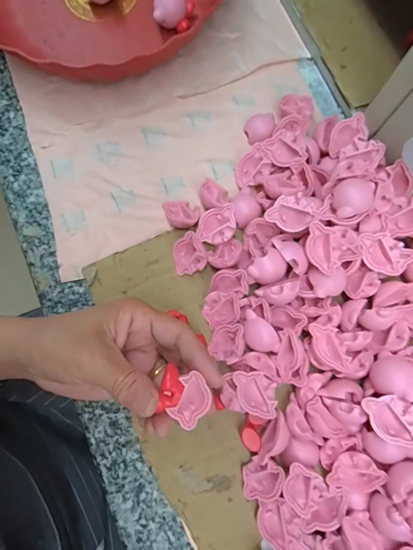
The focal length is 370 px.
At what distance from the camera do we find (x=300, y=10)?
0.35 meters

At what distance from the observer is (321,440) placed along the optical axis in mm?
263

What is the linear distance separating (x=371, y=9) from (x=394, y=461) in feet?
1.28

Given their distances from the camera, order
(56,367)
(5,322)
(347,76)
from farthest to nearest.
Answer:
(347,76), (5,322), (56,367)

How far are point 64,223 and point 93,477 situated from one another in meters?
0.26

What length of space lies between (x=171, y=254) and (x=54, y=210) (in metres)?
0.11

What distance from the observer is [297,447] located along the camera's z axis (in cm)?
26.9

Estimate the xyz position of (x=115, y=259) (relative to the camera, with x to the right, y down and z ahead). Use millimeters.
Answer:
(-75, -13, 299)

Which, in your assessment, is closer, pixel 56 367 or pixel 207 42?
pixel 56 367

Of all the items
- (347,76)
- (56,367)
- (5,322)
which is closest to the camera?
(56,367)

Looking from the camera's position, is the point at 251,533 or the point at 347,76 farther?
the point at 347,76

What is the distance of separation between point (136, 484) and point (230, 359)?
0.12 m

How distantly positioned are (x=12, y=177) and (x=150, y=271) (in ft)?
0.49

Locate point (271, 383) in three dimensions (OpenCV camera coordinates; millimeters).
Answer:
(47, 78, 266)

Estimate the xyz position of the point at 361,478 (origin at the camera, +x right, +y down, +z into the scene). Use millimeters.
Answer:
(106, 140, 255)

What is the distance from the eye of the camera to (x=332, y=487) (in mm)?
259

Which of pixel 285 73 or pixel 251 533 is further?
pixel 285 73

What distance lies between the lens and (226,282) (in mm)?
290

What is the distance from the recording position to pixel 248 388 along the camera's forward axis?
0.27m

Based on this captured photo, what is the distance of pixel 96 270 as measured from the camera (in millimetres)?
296

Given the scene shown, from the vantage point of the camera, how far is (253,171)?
0.32m

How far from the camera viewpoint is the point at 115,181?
31.7cm

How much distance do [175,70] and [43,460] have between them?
390mm
